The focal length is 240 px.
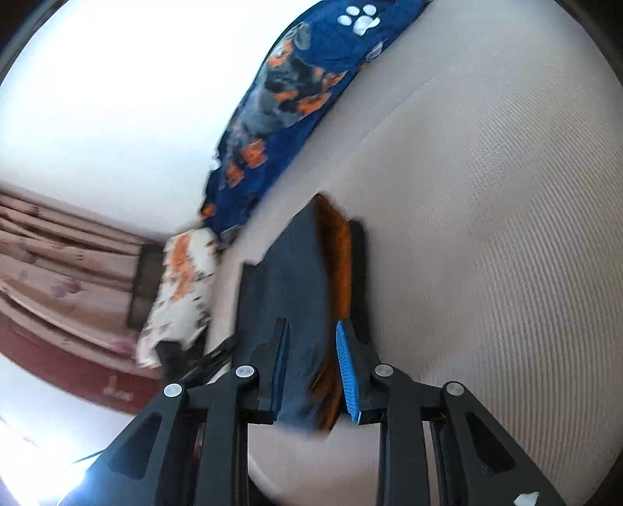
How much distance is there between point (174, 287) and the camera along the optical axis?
867 mm

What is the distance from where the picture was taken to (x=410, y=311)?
14.1 centimetres

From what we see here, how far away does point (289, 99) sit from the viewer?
347 mm

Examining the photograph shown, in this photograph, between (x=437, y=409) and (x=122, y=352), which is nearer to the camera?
(x=437, y=409)

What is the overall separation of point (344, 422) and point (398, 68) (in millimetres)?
394

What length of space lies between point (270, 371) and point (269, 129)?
0.447 meters

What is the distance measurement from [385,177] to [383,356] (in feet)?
0.492

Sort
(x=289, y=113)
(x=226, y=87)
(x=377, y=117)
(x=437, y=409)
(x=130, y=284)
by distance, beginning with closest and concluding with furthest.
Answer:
(x=437, y=409) → (x=377, y=117) → (x=289, y=113) → (x=226, y=87) → (x=130, y=284)

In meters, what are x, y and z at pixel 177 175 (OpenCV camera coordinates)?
(-0.474, -0.321, 0.718)

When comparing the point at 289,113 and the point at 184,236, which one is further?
the point at 184,236

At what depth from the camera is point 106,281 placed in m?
0.965

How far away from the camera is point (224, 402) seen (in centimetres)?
6.0

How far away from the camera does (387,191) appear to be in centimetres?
19.1

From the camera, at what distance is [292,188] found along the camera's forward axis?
0.411m

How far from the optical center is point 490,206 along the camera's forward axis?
107 millimetres

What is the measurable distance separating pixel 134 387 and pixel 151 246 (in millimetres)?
755

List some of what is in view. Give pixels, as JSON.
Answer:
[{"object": "pants", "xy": [287, 280]}]

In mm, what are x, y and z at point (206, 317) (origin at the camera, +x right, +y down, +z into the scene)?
(-358, 179, 762)
